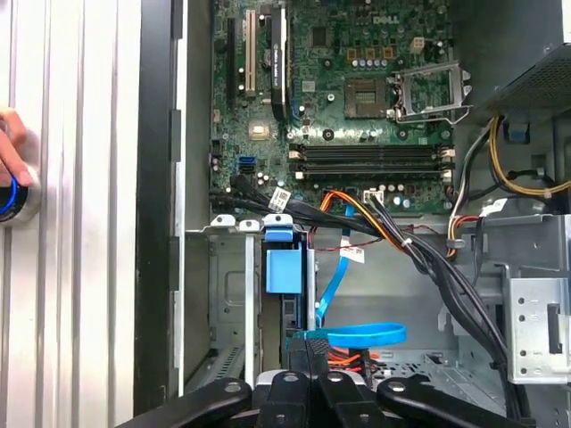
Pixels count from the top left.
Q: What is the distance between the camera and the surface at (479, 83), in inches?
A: 12.4 inches.
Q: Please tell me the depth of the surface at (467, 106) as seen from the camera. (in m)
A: 0.328 metres.
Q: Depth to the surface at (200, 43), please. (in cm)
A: 33.5 centimetres.
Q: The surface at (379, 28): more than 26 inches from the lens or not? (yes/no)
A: No.
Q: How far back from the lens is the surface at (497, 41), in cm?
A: 28.6 centimetres.
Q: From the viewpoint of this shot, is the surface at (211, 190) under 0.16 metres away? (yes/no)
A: No.
